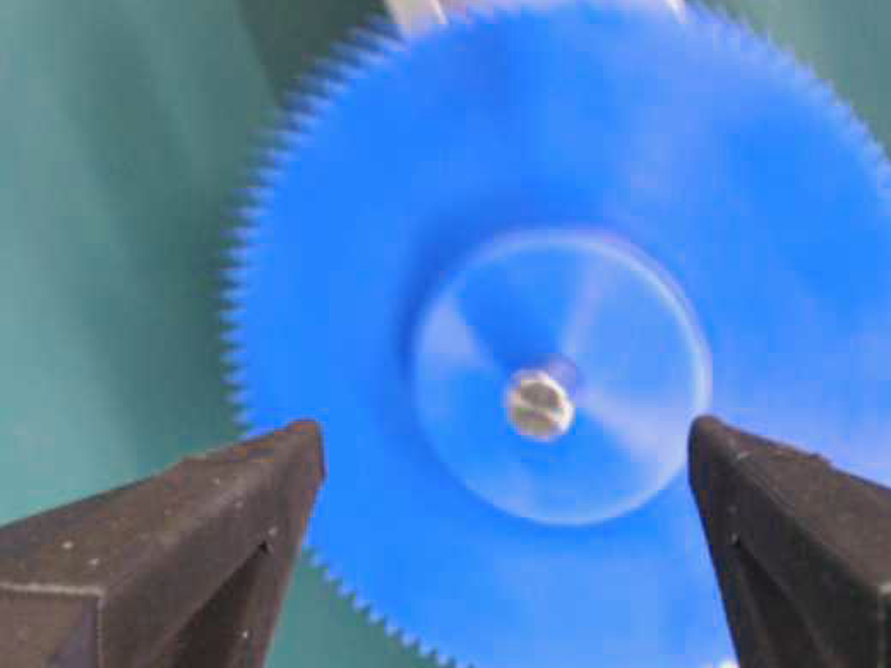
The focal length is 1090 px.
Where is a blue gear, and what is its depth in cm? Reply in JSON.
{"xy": [626, 197], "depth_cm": 21.9}
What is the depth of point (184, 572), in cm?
11.8
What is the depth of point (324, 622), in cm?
31.8
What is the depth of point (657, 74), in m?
0.21
